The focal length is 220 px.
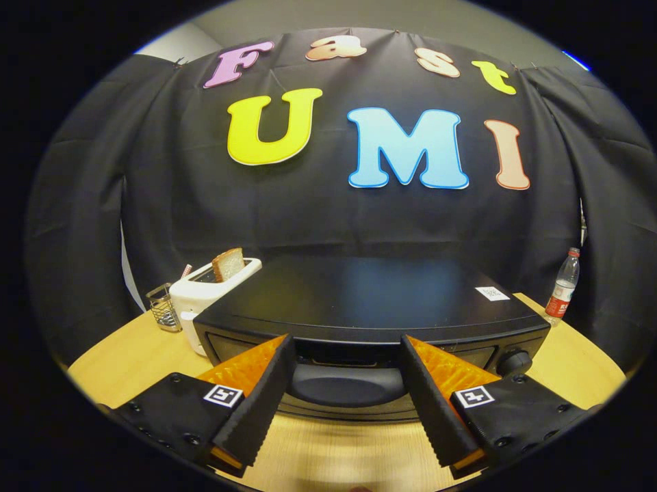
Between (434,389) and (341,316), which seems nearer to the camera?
(434,389)

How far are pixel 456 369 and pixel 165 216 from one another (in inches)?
34.56

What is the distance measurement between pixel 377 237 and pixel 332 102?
0.504 meters

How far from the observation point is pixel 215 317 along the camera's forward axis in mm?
170

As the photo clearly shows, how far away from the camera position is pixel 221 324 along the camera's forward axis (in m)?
0.159

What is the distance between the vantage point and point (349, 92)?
54.8 centimetres

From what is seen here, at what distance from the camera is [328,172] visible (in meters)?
0.586

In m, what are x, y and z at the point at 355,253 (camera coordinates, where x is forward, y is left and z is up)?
(0.609, -0.073, -0.024)

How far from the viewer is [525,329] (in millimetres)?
117

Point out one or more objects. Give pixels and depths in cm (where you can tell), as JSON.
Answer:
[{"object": "round knob", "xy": [514, 361], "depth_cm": 11.3}, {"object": "white toaster", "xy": [200, 297], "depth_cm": 27.1}, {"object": "small wire holder", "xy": [163, 309]}, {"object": "light wooden table", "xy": [128, 363]}, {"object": "small white sticker", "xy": [492, 293], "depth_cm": 19.3}, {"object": "plastic bottle", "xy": [562, 287]}]

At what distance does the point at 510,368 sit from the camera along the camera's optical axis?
0.364ft

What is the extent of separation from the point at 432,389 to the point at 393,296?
143mm

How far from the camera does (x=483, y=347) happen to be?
123mm

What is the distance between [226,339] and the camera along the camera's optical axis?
159 millimetres

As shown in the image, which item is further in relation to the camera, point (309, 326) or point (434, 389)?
point (309, 326)

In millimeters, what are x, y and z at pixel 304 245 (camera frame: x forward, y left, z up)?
(618, 66, 1)

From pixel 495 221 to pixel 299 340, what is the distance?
692mm

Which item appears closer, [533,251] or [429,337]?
[429,337]
